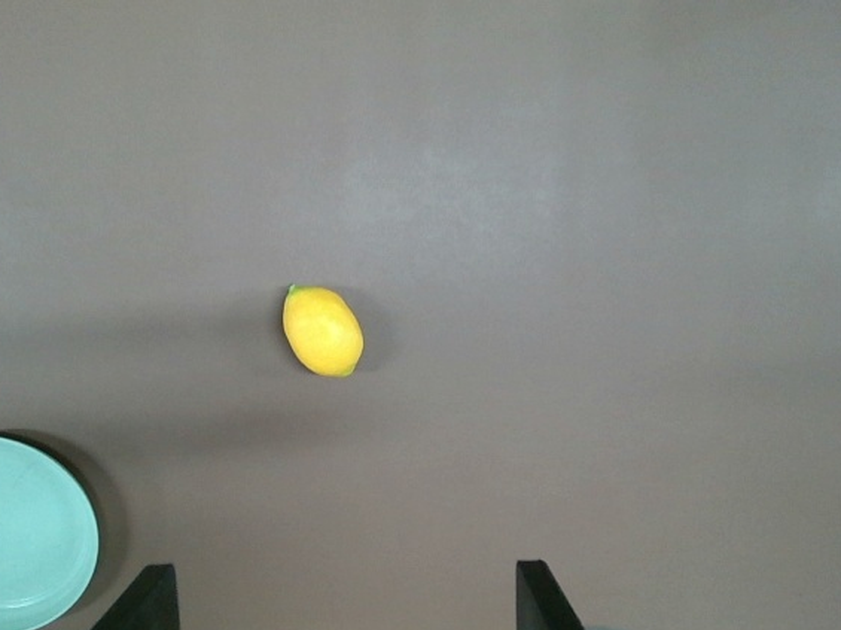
To move the blue plate located at [0, 520] onto the spot where the lemon located at [320, 326] is, which way and how far in camera left/right, up/down and forward/back? [mm]
Answer: right: 308 mm, up: 179 mm, back: 48 mm
From what you can see, is the lemon too wide to fit between fingers opened to 200 mm? Answer yes or no.
Answer: no
